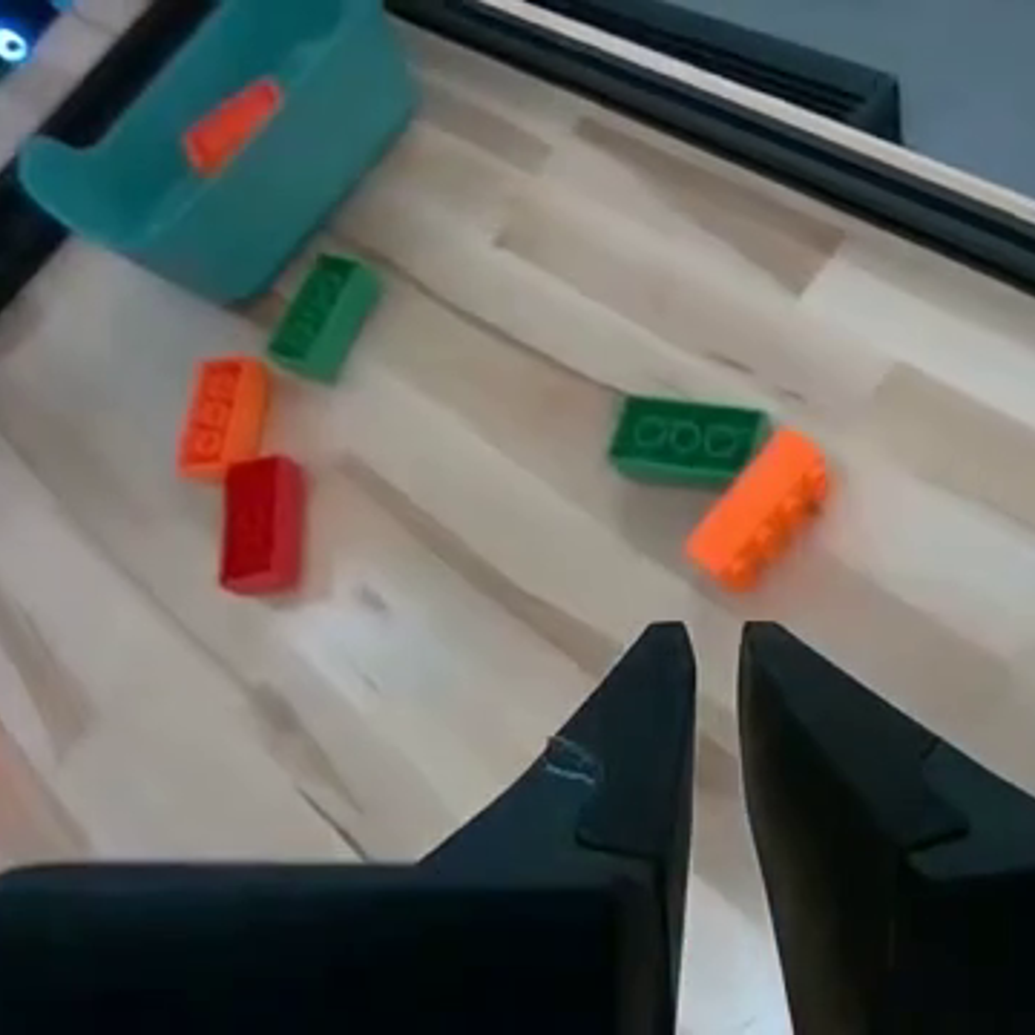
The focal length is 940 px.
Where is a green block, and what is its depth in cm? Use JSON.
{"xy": [311, 343], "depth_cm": 47.8}
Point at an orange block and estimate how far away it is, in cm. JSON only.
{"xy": [740, 541], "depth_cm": 36.2}
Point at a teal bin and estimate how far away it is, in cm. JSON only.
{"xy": [217, 231], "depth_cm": 47.7}
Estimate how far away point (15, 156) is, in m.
0.620
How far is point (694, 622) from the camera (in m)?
0.389
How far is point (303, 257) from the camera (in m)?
0.531
